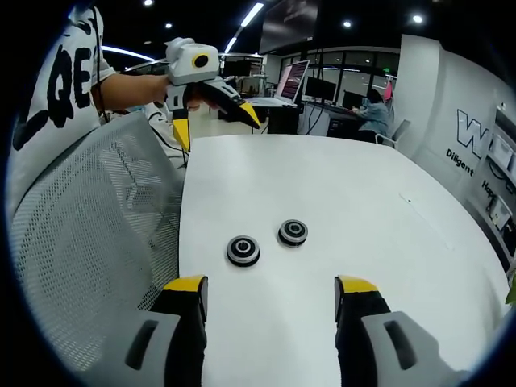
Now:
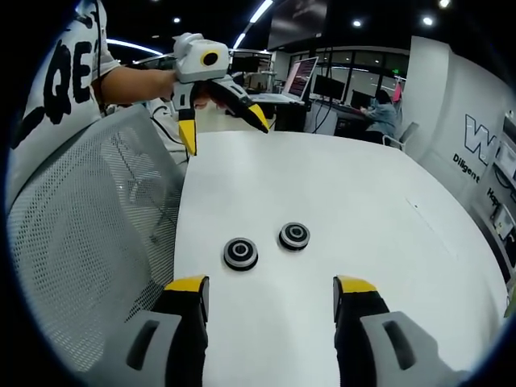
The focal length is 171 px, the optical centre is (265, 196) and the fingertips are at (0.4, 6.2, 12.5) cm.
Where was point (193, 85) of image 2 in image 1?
[185, 87]
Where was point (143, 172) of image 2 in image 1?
[142, 178]
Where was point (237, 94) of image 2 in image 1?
[228, 94]
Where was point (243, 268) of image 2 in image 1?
[246, 264]
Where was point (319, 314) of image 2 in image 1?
[320, 312]
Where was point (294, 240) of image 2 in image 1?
[293, 236]
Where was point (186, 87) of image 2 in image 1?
[179, 89]
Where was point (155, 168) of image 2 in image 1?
[153, 173]
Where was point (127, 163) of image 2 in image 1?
[128, 167]
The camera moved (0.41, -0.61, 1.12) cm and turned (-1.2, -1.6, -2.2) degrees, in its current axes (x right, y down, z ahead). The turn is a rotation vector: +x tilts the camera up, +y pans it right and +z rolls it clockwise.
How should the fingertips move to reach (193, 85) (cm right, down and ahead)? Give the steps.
In image 1: (185, 87)
Lens distortion: too large to triangulate
Estimated depth ~ 19.9 cm
Right of the camera ~ -10.9 cm
Down from the camera ~ -16.7 cm
From the fingertips = (right, down, depth) - fingertips = (-10.9, -16.7, 19.9) - (0.4, 6.2, 12.5) = (-11.3, -22.9, 7.4) cm
Between the fingers? no
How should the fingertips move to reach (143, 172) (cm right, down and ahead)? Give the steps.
In image 1: (142, 178)
Lens distortion: too large to triangulate
Estimated depth ~ 23.0 cm
Right of the camera ~ -20.3 cm
Down from the camera ~ -4.0 cm
From the fingertips = (right, down, depth) - fingertips = (-20.3, -4.0, 23.0) - (0.4, 6.2, 12.5) = (-20.7, -10.2, 10.5) cm
Between the fingers? no
